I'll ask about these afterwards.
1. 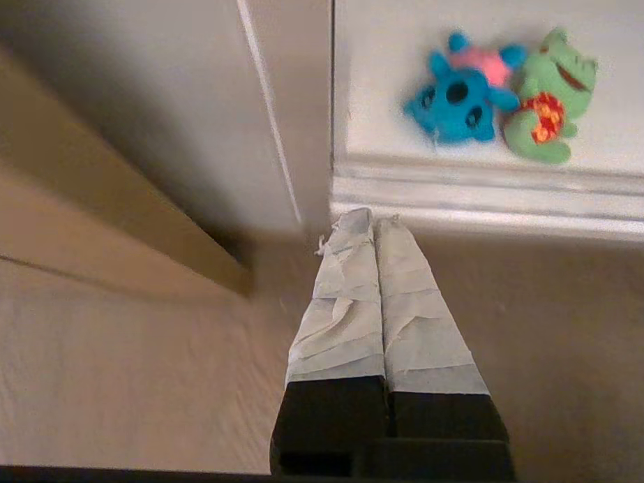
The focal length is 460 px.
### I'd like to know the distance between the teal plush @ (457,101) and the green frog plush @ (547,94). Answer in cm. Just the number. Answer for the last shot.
14.1

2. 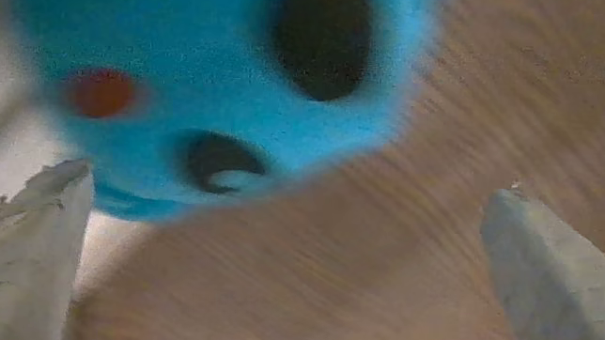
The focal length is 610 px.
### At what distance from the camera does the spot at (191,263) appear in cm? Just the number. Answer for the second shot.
40.6

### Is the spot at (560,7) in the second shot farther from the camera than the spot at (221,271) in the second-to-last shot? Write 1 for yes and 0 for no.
0

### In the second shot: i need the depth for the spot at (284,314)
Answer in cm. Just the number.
44.4

